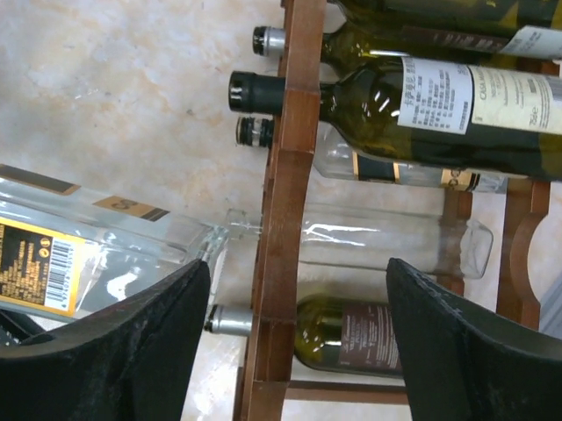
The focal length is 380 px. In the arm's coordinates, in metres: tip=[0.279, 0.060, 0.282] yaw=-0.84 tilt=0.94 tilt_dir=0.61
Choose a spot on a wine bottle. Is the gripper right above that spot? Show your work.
Wine bottle: pixel (337, 322)
Going straight down, the gripper lands at: (291, 261)
Error right in the picture ≈ 0.059 m
Error up in the picture ≈ -0.063 m
Picture right, in the arm's axes = (cos(yaw), sin(yaw)) = (cos(-0.84), sin(-0.84)) = (0.667, -0.745)
Picture up, in the arm's axes = (-sin(yaw), cos(yaw)) = (0.745, 0.667)
Move = error right * picture right + error up * picture up = 0.059 * (0.667, -0.745) + (-0.063) * (0.745, 0.667) = (-0.008, -0.086) m
Target = tip + move = (0.279, 0.060) + (-0.008, -0.086) = (0.271, -0.026) m
Distance to move = sqrt((-0.008)^2 + (-0.086)^2) = 0.086 m
Lined up (within 0.02 m)? 0.086 >= 0.02, so no
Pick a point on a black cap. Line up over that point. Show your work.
Black cap: pixel (255, 89)
Going straight down, the gripper lands at: (291, 261)
Error right in the picture ≈ -0.015 m
Error up in the picture ≈ 0.110 m
Picture right, in the arm's axes = (cos(yaw), sin(yaw)) = (cos(-0.84), sin(-0.84)) = (0.667, -0.745)
Picture up, in the arm's axes = (-sin(yaw), cos(yaw)) = (0.745, 0.667)
Move = error right * picture right + error up * picture up = -0.015 * (0.667, -0.745) + 0.110 * (0.745, 0.667) = (0.072, 0.085) m
Target = tip + move = (0.279, 0.060) + (0.072, 0.085) = (0.351, 0.145) m
Distance to move = sqrt(0.072^2 + 0.085^2) = 0.111 m
Lined up already (within 0.02 m)? 0.111 >= 0.02, so no
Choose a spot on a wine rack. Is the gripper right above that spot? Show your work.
Wine rack: pixel (265, 386)
Going straight down, the gripper lands at: (291, 261)
Error right in the picture ≈ -0.011 m
Error up in the picture ≈ -0.052 m
Picture right, in the arm's axes = (cos(yaw), sin(yaw)) = (cos(-0.84), sin(-0.84)) = (0.667, -0.745)
Picture up, in the arm's axes = (-sin(yaw), cos(yaw)) = (0.745, 0.667)
Move = error right * picture right + error up * picture up = -0.011 * (0.667, -0.745) + (-0.052) * (0.745, 0.667) = (-0.046, -0.026) m
Target = tip + move = (0.279, 0.060) + (-0.046, -0.026) = (0.233, 0.034) m
Distance to move = sqrt((-0.046)^2 + (-0.026)^2) = 0.053 m
Lined up (within 0.02 m)? 0.053 >= 0.02, so no
